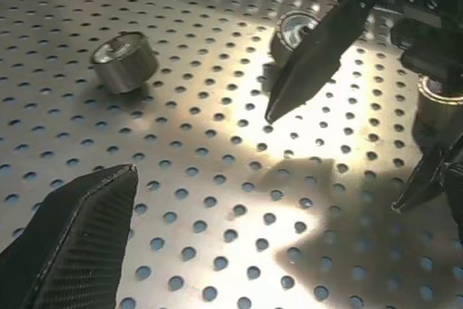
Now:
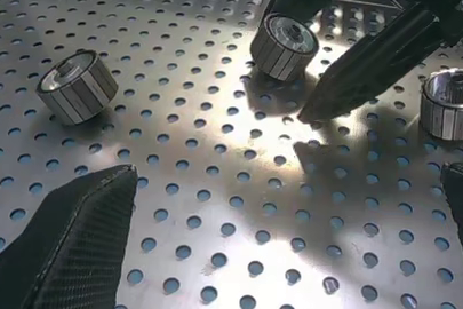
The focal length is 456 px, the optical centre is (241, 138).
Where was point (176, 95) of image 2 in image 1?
[206, 76]
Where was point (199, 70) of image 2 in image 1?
[227, 56]
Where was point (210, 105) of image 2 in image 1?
[236, 87]
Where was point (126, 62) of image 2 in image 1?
[162, 45]
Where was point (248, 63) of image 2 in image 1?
[269, 54]
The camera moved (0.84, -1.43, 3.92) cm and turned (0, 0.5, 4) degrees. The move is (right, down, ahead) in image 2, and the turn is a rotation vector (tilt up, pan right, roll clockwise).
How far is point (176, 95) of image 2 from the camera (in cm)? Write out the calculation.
Match in image 1: (206, 76)
Lens distortion: small
Without the rotation = (206, 76) rotated by (0, -0.5, -4) degrees = (198, 79)
Disparity in x = 198 - 176 = 22 px
Pixels from centre = 198 - 241 = -43 px
Depth = (focal length * move right - pixels from centre * move ahead) / disparity = (456 * 0.84 - (-43) * 3.92) / 22 = (383.04 - (-168.56)) / 22 = 551.6 / 22 = 25.1 cm
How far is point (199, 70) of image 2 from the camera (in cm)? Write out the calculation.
Match in image 1: (227, 56)
Lens distortion: small
Without the rotation = (227, 56) rotated by (0, -0.5, -4) degrees = (217, 57)
Disparity in x = 217 - 199 = 18 px
Pixels from centre = 217 - 241 = -24 px
Depth = (focal length * move right - pixels from centre * move ahead) / disparity = (456 * 0.84 - (-24) * 3.92) / 18 = (383.04 - (-94.08)) / 18 = 477.12 / 18 = 26.5 cm
